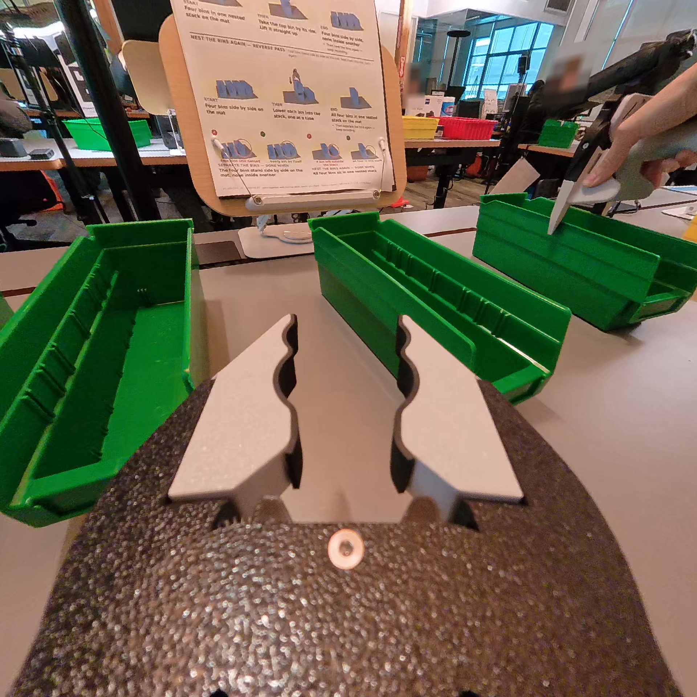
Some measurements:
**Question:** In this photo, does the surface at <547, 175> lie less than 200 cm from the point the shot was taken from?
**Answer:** Nope

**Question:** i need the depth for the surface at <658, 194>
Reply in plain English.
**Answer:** I'd say 108.7 cm.

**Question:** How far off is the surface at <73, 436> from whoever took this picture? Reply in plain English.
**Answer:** That's 20.1 cm.

